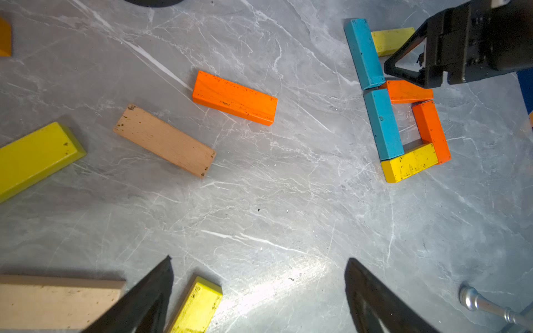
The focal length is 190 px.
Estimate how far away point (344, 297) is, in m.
0.23
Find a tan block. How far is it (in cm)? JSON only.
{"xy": [58, 300], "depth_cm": 14.7}
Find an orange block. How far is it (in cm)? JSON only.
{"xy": [235, 98], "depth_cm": 19.7}
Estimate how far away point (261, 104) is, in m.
0.20
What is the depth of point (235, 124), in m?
0.21
